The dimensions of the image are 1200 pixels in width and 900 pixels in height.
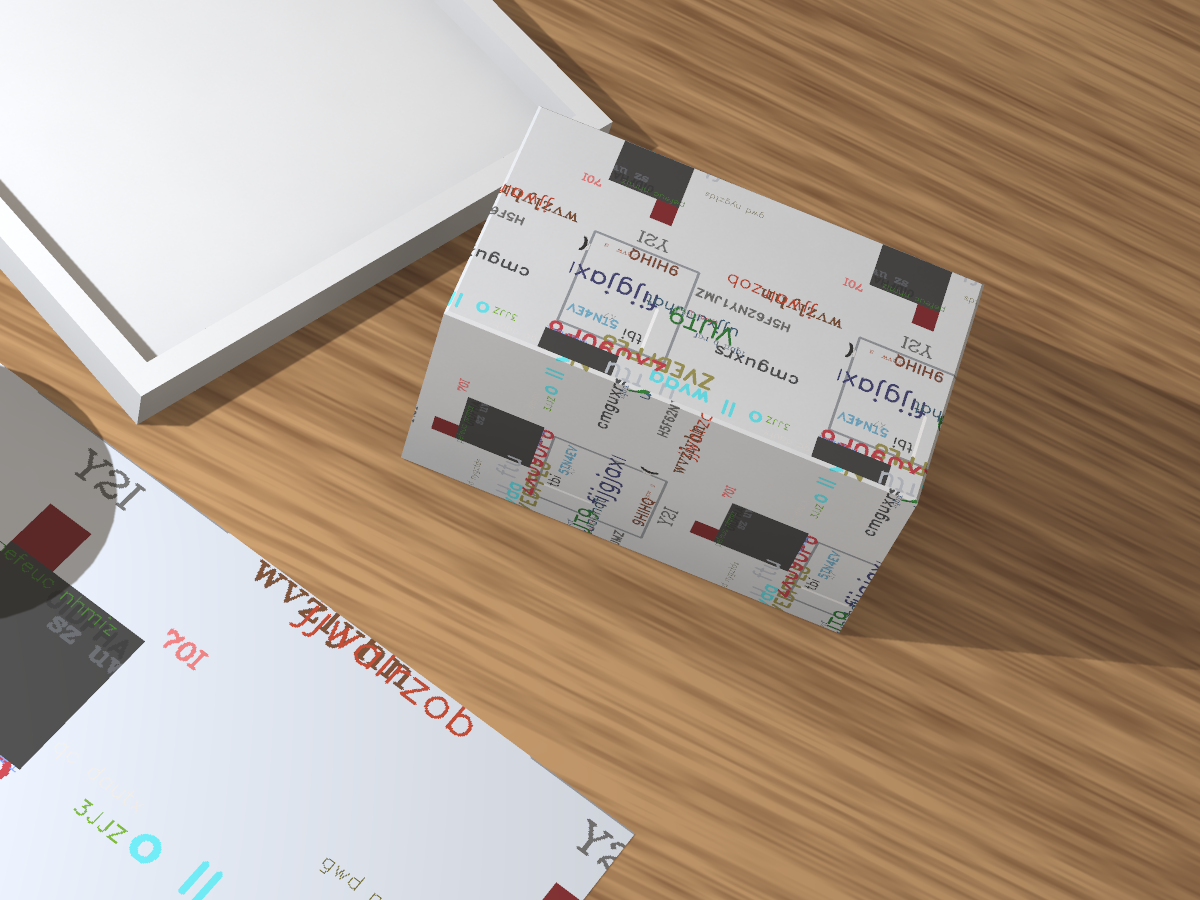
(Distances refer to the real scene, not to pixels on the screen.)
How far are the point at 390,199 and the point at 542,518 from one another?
108 millimetres

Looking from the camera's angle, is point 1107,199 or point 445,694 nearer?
point 445,694

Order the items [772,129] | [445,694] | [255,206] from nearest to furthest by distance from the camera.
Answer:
[445,694] → [255,206] → [772,129]

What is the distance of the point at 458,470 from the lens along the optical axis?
72.3 centimetres

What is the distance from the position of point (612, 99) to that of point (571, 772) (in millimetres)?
224

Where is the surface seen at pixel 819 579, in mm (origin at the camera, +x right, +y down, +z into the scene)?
(57, 34, 710)

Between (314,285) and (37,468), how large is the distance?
9.0cm

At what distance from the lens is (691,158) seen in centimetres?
80.6

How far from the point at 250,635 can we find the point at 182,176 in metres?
0.144

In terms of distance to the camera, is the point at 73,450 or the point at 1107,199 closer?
the point at 73,450

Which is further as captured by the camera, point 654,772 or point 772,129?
point 772,129

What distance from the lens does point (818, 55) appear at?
840 millimetres

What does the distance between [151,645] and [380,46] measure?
21.0 centimetres

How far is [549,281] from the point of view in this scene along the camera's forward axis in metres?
0.683

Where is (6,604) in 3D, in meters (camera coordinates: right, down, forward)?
(-0.148, 0.039, 0.678)

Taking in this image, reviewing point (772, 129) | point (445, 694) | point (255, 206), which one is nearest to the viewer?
point (445, 694)

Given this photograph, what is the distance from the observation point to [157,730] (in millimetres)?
669

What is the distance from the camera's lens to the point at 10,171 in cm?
74.5

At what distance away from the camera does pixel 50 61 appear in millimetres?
769

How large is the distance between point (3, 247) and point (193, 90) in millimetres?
83

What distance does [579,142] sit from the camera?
2.327 feet

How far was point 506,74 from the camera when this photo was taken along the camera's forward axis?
2.636 ft

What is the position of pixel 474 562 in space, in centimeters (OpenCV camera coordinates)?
(-3.3, 3.0, 71.5)
